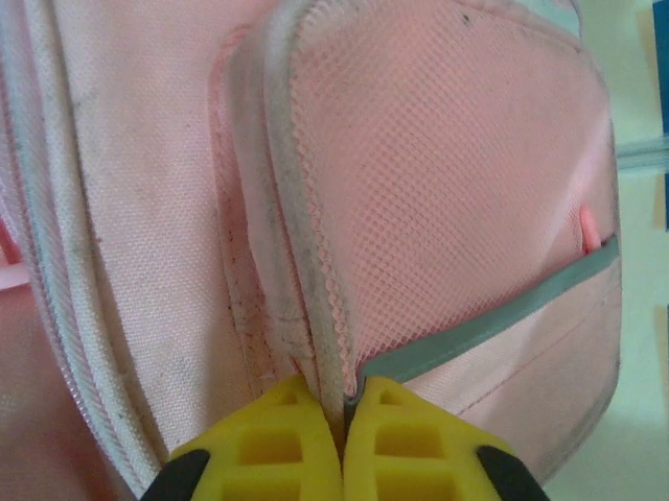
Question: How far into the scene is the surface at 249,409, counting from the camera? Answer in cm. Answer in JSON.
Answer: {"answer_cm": 7.7}

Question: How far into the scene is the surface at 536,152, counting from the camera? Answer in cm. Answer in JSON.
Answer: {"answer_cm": 14.6}

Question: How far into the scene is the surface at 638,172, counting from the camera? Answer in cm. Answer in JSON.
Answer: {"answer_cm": 64.5}

